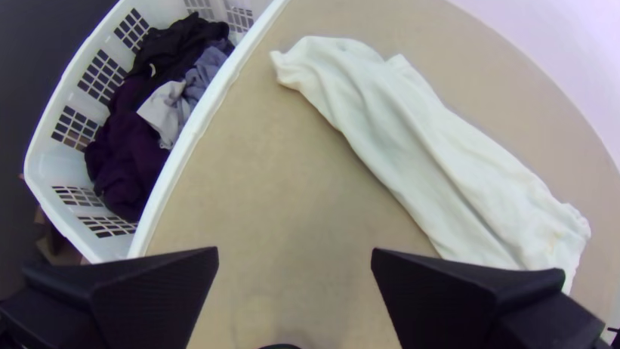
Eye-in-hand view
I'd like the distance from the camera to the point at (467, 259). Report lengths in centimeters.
27.3 centimeters
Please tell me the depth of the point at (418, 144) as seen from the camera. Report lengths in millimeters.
276 millimeters
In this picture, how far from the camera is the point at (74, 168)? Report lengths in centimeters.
40.2 centimeters
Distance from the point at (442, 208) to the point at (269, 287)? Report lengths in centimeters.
22.2 centimeters
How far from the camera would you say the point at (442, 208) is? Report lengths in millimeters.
280 millimeters
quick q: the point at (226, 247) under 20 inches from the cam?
yes
